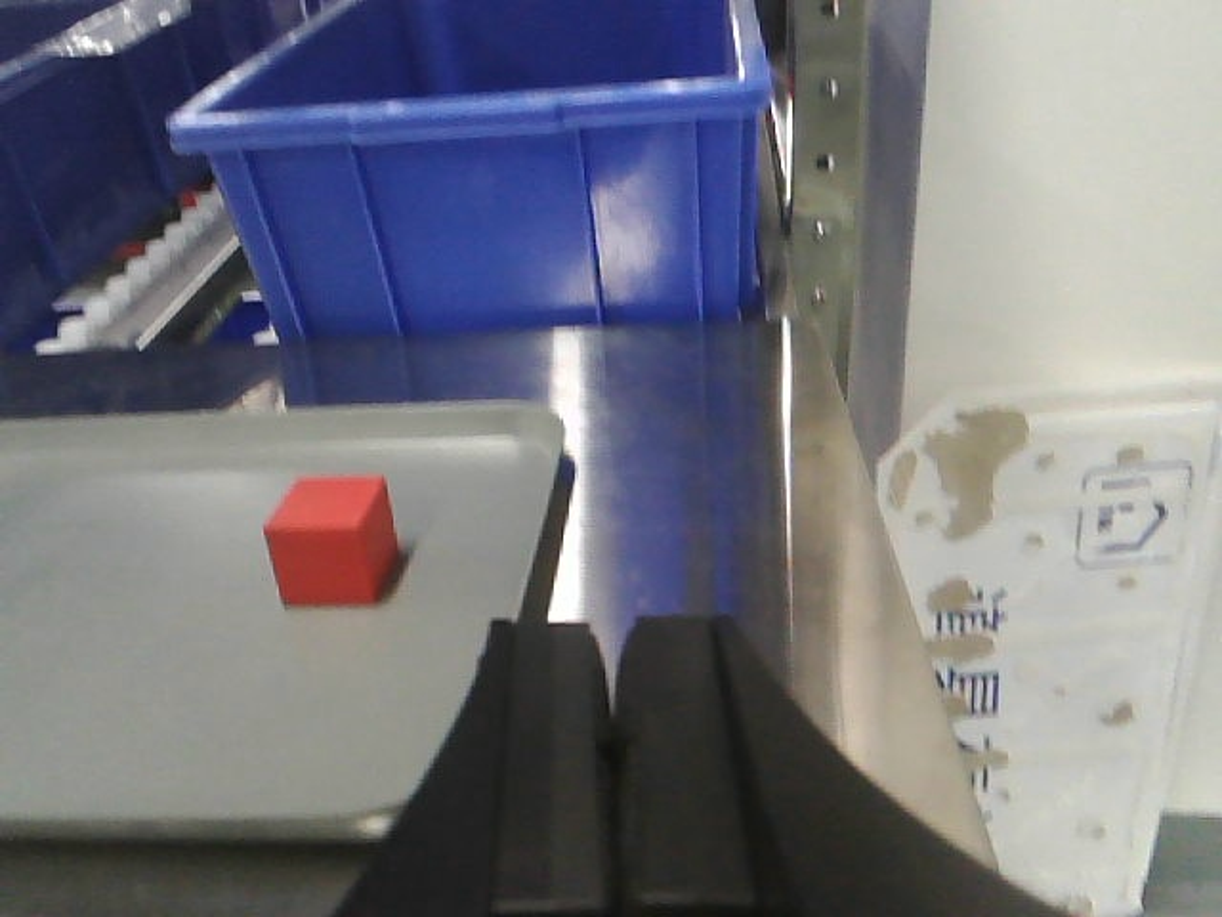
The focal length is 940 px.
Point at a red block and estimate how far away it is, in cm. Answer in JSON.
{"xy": [335, 541], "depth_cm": 33.9}
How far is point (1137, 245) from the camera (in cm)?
78.1
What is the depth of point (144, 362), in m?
0.658
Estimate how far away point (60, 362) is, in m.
0.687
